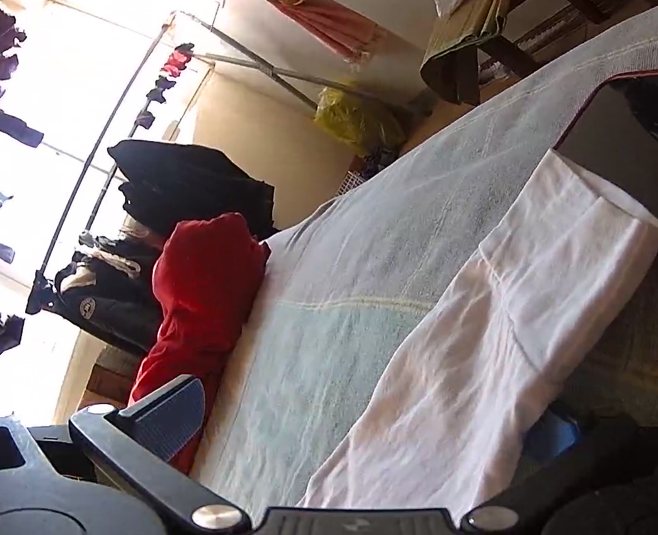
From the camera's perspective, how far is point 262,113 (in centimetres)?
248.6

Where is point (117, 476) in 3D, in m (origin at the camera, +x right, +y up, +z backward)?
(-0.034, -0.033, -0.064)

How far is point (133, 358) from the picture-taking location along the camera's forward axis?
1.874 meters

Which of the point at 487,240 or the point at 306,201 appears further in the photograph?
the point at 306,201

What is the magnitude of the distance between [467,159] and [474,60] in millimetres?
779

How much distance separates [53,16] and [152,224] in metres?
1.597

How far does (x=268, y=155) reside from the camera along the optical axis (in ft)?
8.088

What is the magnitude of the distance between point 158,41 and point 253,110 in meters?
0.813

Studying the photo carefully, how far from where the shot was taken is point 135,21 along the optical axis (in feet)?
7.418

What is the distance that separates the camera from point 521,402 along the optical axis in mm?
104

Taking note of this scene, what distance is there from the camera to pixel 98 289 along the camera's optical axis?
58.12 inches

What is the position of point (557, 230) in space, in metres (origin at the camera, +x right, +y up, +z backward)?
(0.069, 0.012, -0.129)

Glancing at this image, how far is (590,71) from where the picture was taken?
0.196m

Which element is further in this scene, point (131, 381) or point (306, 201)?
point (306, 201)

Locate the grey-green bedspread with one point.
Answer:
[373, 250]

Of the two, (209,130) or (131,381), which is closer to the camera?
(131,381)

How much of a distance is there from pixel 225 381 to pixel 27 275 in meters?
2.022

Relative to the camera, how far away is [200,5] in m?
1.764
